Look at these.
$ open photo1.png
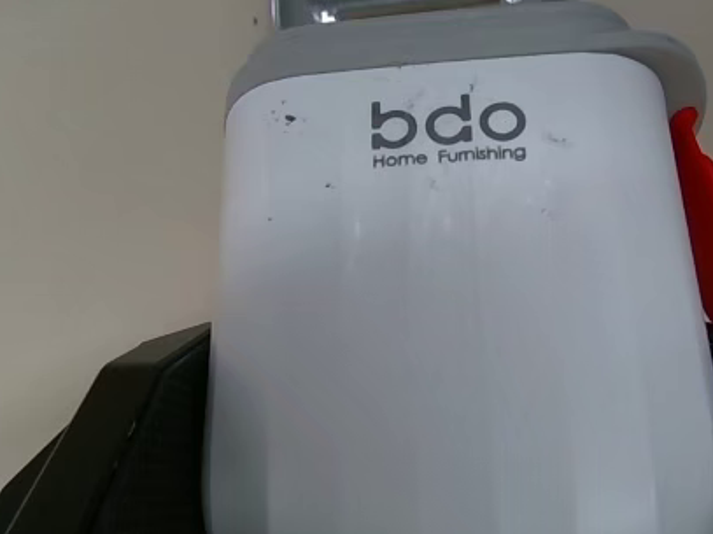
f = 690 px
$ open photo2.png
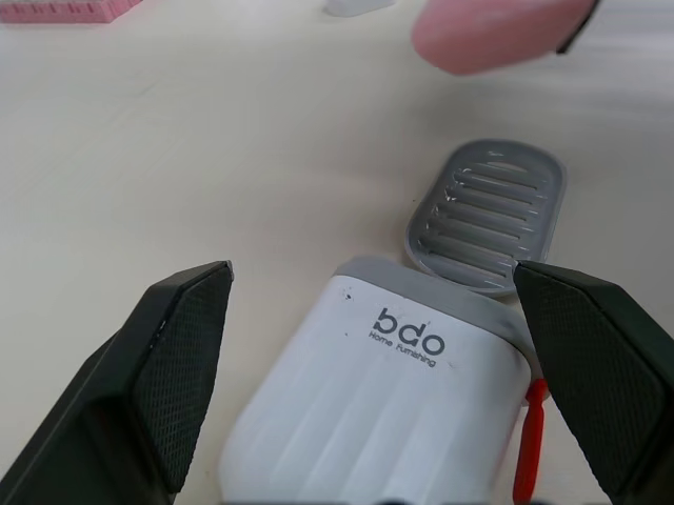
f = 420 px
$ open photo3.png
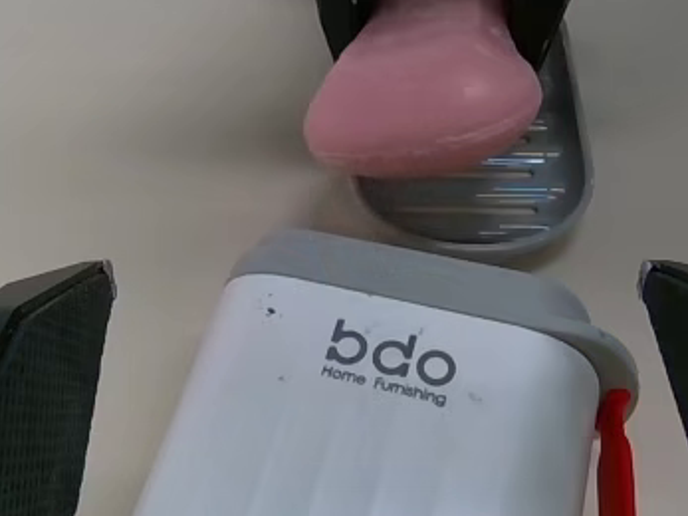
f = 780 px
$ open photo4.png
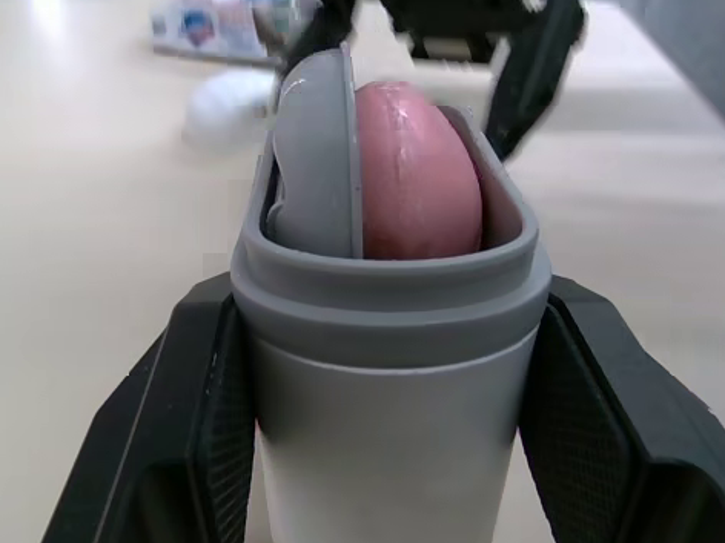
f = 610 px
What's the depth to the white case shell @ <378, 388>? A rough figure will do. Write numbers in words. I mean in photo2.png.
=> Ten centimetres
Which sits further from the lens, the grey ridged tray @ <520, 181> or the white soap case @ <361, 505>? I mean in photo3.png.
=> The grey ridged tray
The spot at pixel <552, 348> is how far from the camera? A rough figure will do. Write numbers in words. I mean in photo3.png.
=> Twelve centimetres
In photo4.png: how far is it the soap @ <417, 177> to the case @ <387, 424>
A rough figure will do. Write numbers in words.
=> Three centimetres
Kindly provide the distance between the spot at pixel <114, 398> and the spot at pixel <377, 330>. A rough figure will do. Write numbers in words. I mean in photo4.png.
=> Three centimetres
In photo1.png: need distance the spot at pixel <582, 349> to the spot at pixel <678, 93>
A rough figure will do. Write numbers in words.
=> Five centimetres
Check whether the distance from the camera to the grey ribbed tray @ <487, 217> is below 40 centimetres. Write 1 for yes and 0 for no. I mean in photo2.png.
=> 1
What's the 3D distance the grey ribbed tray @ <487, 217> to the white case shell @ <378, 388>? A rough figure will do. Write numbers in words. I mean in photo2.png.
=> Eleven centimetres
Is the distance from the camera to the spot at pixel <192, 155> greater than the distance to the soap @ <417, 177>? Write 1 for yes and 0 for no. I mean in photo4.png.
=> 1
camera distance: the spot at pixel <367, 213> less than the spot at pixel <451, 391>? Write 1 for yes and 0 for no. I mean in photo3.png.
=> 0
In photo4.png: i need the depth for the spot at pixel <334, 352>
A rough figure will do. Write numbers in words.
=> Seven centimetres
